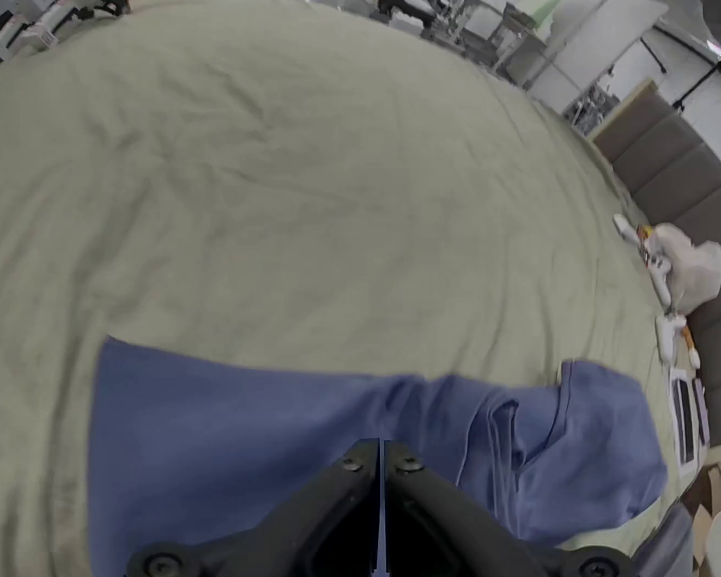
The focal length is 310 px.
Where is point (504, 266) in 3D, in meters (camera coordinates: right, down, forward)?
(0.131, -0.021, 0.261)

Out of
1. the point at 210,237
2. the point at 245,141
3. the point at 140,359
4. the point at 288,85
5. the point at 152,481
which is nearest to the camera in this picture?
the point at 152,481

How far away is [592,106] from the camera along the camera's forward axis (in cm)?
304.1

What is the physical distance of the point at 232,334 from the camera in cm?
15.3

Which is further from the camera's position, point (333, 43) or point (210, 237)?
point (333, 43)

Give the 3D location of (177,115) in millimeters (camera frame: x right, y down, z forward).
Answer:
(-161, -151, 214)

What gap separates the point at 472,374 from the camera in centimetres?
19.2

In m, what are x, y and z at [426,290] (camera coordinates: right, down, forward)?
(0.046, 0.001, 0.212)

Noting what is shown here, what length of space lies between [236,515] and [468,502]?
0.370 ft

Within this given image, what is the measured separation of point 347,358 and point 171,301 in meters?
0.10

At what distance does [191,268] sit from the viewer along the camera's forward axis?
16.1 cm

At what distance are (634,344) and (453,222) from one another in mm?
331

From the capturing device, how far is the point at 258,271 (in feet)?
0.57

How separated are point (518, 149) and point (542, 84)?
3.01m

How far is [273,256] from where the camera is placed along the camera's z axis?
0.601 ft

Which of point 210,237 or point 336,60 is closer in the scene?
point 210,237

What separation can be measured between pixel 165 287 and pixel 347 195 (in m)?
0.14

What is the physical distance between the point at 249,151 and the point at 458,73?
0.57 meters

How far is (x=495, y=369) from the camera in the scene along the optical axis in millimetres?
201

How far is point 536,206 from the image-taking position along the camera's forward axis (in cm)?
35.2

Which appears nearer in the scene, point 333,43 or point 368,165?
point 368,165

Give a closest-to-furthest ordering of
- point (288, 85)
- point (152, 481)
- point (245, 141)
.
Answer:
1. point (152, 481)
2. point (245, 141)
3. point (288, 85)

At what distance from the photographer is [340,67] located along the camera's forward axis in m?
0.36
